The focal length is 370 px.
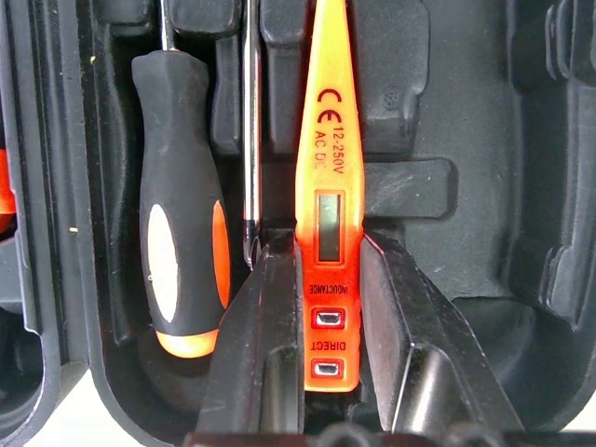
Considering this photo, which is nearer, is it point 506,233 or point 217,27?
point 217,27

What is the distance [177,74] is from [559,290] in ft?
0.384

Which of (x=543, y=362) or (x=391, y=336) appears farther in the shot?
(x=543, y=362)

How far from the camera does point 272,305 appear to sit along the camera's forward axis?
0.066 meters

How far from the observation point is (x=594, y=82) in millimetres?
90

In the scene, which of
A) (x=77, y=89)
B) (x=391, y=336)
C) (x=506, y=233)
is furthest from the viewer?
(x=506, y=233)

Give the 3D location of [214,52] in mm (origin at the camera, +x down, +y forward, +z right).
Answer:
(-46, 96, -22)

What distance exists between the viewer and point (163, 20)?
0.094m

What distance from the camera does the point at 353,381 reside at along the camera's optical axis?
0.326 ft

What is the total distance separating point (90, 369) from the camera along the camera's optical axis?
96 millimetres

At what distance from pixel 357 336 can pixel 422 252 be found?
0.036 metres

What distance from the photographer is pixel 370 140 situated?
0.317 feet

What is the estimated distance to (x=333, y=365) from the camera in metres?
0.098

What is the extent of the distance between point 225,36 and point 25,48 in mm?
48

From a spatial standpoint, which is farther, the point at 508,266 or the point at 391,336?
the point at 508,266

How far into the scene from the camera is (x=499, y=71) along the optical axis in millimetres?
107

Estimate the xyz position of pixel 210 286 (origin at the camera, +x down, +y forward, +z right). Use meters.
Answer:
(0.016, 0.099, -0.023)

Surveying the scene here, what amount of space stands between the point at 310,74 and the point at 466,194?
6.0 centimetres

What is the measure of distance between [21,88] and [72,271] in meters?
0.046

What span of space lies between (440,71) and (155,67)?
0.079 metres

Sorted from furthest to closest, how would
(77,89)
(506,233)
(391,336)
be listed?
(506,233) → (77,89) → (391,336)

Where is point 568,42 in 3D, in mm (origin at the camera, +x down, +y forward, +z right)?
(-46, 91, 68)

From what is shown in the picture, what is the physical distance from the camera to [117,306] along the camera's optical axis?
0.100 m
